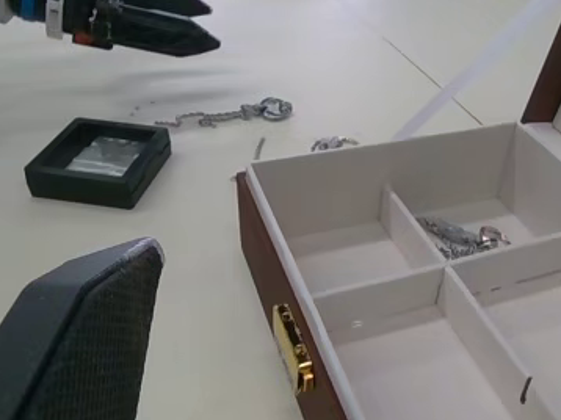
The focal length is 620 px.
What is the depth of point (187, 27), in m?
0.437
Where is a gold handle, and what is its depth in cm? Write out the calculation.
Pixel: (296, 356)
Endpoints: (278, 304), (308, 390)
Span in the image = √((308 − 278)² + (390 − 304)²) = 91 px
Physical span ≈ 3.7 cm
Depth = focal length × physical span / span in the image = 620 × 3.7 / 91 = 25.2 cm
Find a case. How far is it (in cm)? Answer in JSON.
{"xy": [448, 380], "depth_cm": 27.5}
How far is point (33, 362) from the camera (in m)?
0.062
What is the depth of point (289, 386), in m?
0.275
